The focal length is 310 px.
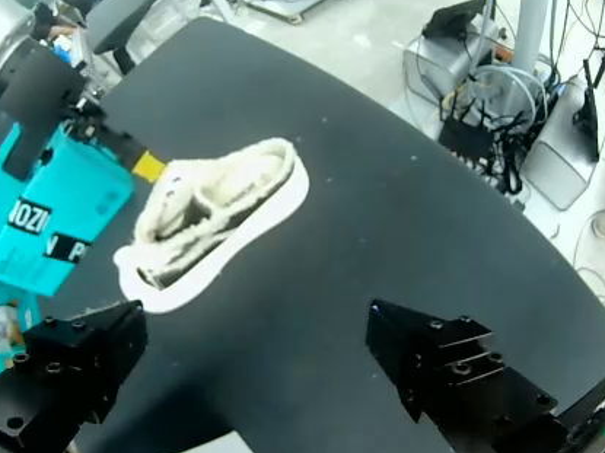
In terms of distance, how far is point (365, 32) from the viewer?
1412 mm

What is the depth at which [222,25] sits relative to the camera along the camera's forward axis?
22.25 inches

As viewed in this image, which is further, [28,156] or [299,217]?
[299,217]

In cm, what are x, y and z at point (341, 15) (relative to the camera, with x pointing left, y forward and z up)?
(-28.4, 152.1, 124.1)

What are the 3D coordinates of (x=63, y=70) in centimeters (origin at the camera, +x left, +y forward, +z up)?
(18.7, 16.7, 12.3)

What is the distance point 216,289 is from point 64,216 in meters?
0.27

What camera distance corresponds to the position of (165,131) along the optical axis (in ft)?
1.55

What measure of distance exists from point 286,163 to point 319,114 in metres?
0.12

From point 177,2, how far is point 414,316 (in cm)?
317.0

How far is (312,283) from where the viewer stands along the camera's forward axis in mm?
312

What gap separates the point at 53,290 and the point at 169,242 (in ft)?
1.22

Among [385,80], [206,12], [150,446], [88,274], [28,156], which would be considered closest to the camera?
[28,156]

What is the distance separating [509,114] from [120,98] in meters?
1.23

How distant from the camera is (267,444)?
259 mm

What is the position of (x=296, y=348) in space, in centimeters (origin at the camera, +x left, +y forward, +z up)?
(0.3, 29.2, -12.2)

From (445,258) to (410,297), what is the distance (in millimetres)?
51

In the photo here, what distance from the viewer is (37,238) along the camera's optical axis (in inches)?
13.57

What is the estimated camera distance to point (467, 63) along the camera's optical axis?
84.5 centimetres

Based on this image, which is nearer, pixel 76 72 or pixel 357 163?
pixel 76 72

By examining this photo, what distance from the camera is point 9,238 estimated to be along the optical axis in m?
0.30

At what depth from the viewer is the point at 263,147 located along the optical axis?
1.088 feet

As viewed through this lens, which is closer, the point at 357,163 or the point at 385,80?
the point at 357,163

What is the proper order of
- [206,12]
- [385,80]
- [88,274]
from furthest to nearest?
[206,12]
[385,80]
[88,274]
